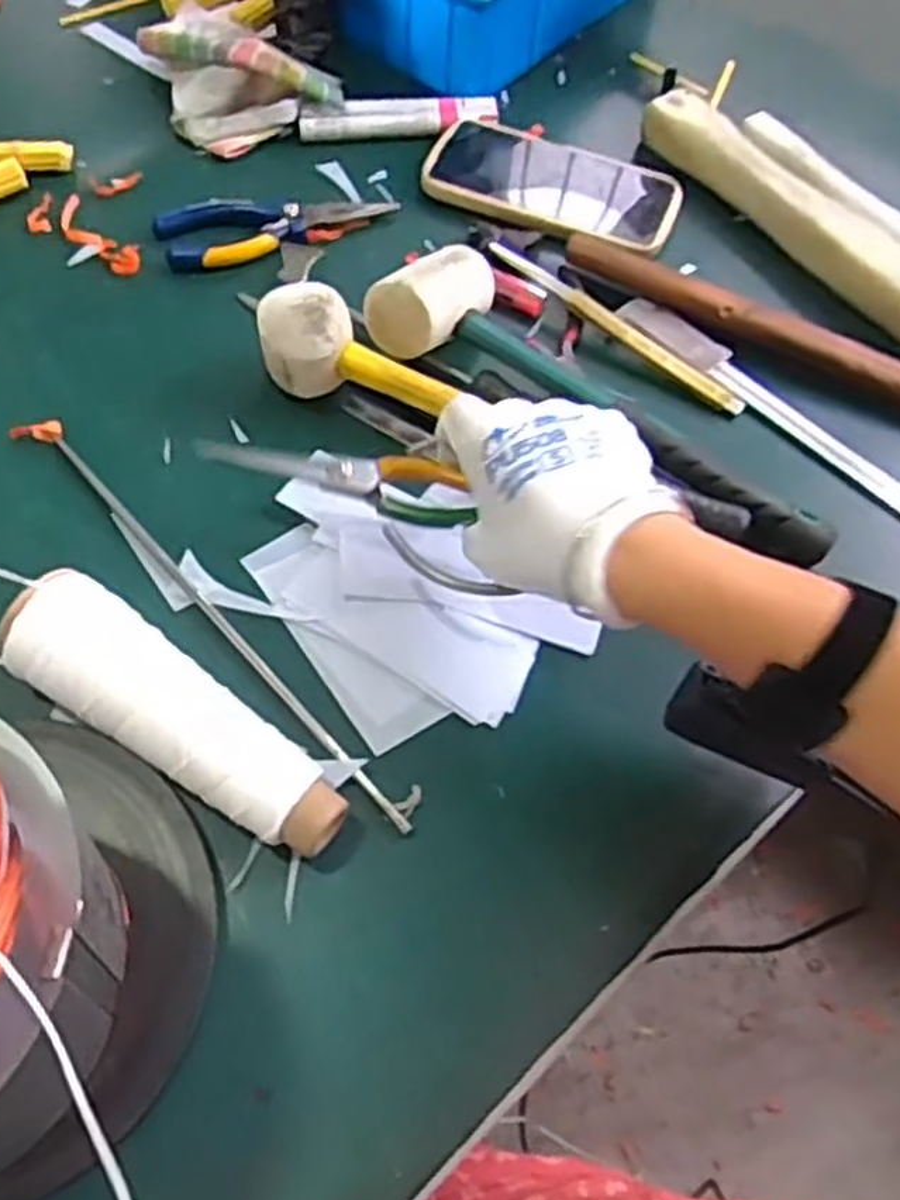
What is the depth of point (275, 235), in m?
0.627
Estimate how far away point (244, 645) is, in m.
0.486
